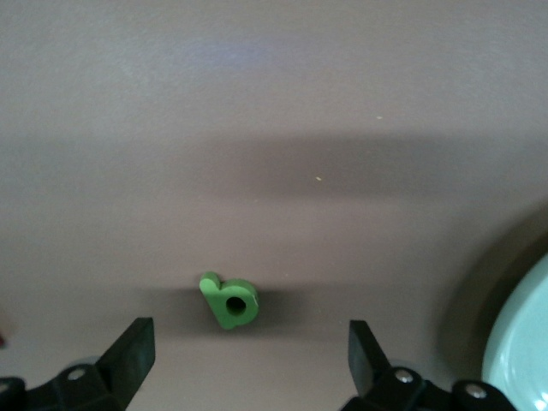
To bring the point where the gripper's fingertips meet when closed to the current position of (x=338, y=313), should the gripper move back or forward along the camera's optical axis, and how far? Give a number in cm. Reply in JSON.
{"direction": "forward", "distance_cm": 2.0}

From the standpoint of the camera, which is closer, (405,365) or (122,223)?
(122,223)

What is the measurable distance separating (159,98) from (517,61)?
6.46 inches

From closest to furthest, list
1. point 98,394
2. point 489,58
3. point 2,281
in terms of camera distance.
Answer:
point 98,394 < point 489,58 < point 2,281

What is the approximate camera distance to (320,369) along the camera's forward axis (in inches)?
7.63

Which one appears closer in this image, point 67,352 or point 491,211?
point 491,211

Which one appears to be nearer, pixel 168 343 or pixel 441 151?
pixel 441 151

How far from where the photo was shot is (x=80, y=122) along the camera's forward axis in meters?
0.155

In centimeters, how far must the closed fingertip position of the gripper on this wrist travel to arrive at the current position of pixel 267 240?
4.4

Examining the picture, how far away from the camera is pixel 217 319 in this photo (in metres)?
0.176

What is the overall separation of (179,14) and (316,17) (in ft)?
0.196

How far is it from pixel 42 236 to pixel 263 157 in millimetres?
122

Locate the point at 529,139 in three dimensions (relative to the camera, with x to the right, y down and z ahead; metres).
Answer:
(0.123, -0.033, 0.159)

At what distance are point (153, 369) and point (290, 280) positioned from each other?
0.098 metres

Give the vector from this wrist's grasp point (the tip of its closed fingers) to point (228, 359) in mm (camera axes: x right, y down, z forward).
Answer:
(-17, 29, 27)

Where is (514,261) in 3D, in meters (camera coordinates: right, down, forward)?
(0.127, 0.029, 0.175)

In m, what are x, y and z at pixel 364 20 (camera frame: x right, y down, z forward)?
(0.039, -0.082, 0.144)

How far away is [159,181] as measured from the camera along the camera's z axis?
6.40 inches

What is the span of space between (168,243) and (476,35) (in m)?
0.175

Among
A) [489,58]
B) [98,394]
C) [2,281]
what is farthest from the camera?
[2,281]

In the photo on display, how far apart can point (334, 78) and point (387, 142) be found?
3.9 centimetres

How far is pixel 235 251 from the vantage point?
173 millimetres

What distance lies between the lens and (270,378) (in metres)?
0.195

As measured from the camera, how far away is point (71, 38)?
0.145m

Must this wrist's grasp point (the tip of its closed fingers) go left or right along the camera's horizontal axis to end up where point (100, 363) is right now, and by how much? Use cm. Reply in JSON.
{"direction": "left", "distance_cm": 5.0}

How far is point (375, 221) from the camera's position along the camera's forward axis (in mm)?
169

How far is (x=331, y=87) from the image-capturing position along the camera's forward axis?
0.152 metres
